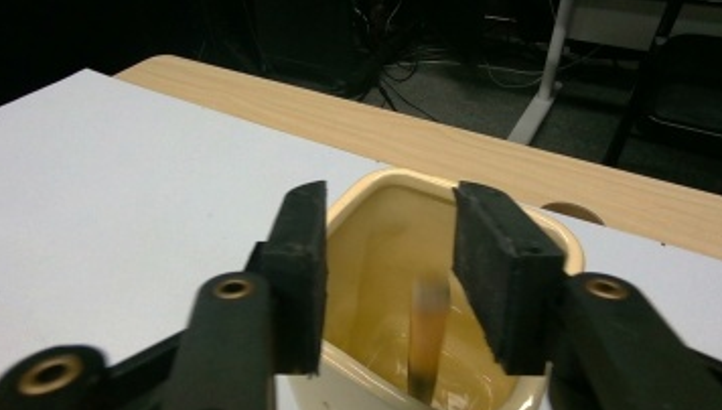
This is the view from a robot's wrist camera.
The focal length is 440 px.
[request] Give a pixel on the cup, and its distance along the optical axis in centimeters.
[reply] 453,394, 21.3 centimeters
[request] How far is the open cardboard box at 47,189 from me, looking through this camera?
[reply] I can't find the open cardboard box in this picture.
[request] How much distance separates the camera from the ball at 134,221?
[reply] I can't see the ball here.
